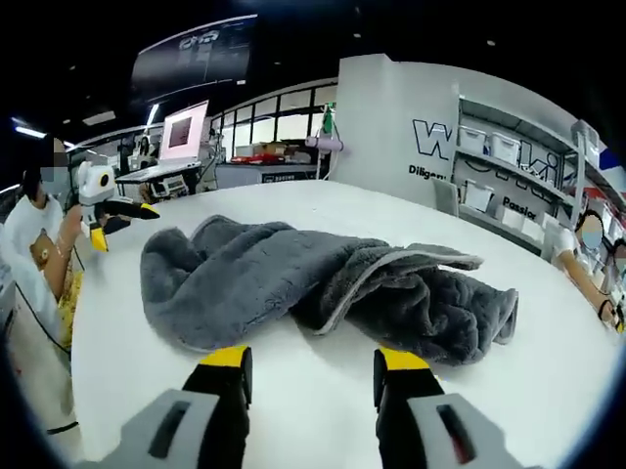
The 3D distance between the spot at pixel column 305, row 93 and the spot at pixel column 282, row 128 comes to 96 cm.
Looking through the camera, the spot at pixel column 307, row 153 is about 246 cm away.
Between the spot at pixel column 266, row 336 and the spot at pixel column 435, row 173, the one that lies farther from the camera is the spot at pixel column 435, row 173.
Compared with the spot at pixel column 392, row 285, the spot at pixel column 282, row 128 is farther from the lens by 361 cm.
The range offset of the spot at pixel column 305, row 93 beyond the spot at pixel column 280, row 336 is 294 cm.
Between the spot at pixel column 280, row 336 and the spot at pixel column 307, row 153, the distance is 265 cm.
